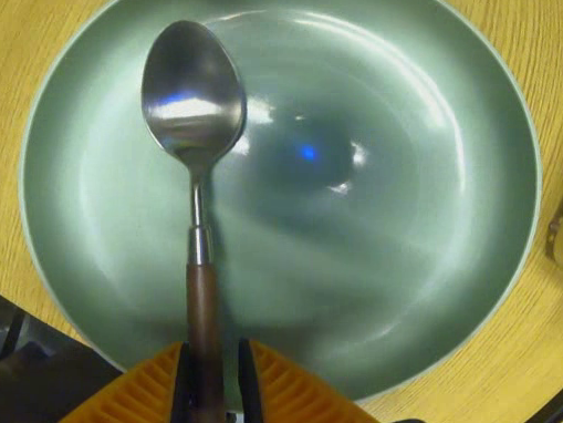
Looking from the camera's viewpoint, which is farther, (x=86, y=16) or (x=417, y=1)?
(x=86, y=16)

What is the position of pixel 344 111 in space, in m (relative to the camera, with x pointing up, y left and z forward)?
(0.047, -0.027, 0.144)

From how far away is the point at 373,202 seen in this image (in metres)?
0.15

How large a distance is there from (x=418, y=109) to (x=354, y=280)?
3.56 inches

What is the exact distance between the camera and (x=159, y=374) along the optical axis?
111mm

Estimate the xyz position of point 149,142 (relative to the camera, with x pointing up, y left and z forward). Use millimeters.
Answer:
(34, 55, 143)

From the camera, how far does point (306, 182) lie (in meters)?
0.15

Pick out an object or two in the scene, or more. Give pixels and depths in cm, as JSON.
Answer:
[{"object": "spoon", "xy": [196, 123], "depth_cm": 13.5}, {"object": "round green-grey plate", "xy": [385, 257], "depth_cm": 15.8}]

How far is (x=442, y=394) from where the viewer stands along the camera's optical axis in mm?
195

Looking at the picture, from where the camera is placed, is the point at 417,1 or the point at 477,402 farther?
the point at 477,402

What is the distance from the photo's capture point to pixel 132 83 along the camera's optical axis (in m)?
0.13

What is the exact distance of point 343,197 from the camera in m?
0.15

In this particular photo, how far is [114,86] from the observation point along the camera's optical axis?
0.433 ft

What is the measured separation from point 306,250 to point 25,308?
0.17 metres

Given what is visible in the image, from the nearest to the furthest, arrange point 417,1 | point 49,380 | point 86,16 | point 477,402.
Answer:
point 417,1
point 86,16
point 477,402
point 49,380

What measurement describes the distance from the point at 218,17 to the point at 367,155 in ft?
0.30

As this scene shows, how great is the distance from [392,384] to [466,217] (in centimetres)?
9.1

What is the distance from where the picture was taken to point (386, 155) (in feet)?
0.49
